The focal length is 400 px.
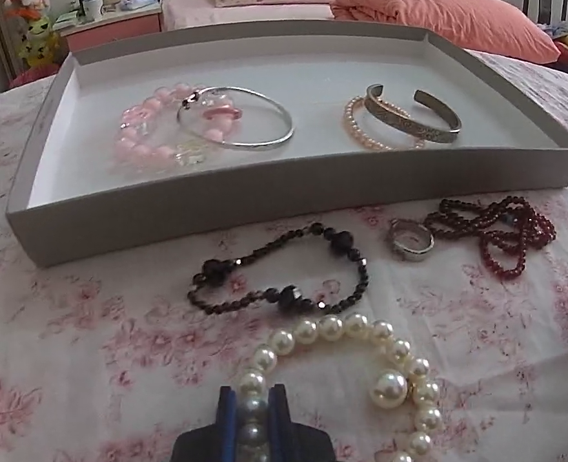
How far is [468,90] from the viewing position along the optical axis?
303mm

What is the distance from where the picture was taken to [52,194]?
0.187 meters

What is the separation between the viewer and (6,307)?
0.140 metres

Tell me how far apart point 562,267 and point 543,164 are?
6.3 cm

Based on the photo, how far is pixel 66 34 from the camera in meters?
1.450

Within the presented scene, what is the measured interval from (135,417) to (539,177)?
24.6 centimetres

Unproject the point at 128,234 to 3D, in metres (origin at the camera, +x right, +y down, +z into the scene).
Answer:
(-0.064, 0.000, 0.158)

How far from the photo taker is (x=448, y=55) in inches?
12.62

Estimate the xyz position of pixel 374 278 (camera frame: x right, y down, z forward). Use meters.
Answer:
(0.037, 0.019, 0.159)

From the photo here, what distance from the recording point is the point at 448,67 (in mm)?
323

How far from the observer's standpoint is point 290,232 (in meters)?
0.169

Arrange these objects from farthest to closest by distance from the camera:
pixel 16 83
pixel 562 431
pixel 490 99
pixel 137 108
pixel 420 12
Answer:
pixel 16 83 → pixel 420 12 → pixel 490 99 → pixel 137 108 → pixel 562 431

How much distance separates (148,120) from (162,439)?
18.1cm

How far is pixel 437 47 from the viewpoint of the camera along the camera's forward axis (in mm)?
332

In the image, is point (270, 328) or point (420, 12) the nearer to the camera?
point (270, 328)

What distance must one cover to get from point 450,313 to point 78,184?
19.3 centimetres

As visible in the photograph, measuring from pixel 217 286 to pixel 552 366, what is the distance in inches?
5.76

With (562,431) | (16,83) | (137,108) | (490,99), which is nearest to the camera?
(562,431)

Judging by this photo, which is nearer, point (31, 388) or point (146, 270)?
point (31, 388)

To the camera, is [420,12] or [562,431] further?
[420,12]

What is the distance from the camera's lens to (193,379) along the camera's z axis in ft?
0.410

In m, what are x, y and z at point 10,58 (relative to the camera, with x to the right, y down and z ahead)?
(-1.408, -1.010, 1.613)

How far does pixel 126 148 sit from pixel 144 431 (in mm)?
148
